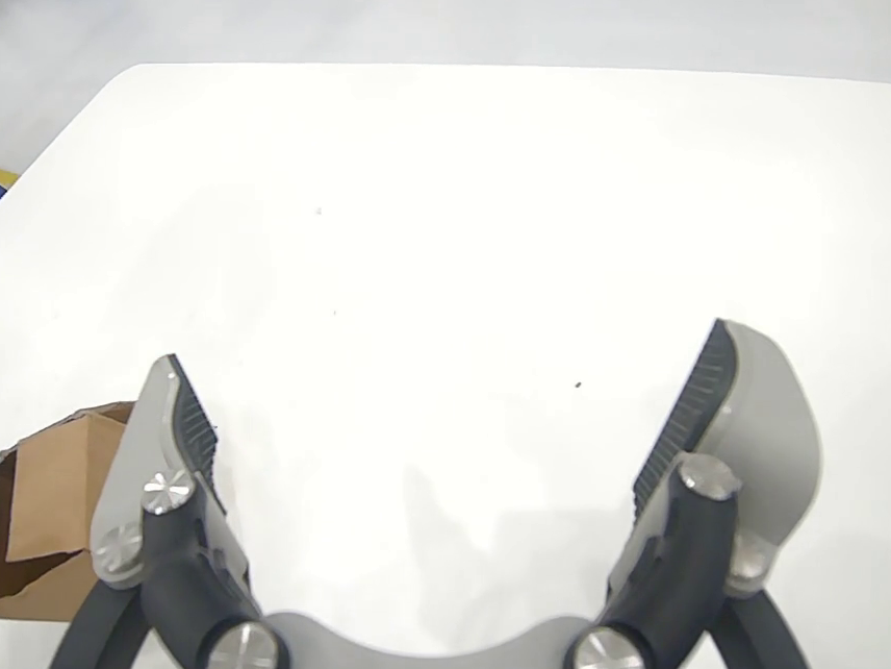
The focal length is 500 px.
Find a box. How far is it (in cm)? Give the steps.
Location: (14, 527)
Opposite edges: (19, 619), (62, 421)
Size in the image = sqrt((62 - 19)^2 + (619 - 421)^2) = 203 px
Actual size ≈ 10.5 cm
Depth = focal length * actual size / size in the image = 500 * 10.5 / 203 = 25.9 cm
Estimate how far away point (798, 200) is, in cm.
28.6
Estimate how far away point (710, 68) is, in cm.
125.3
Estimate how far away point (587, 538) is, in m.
0.23
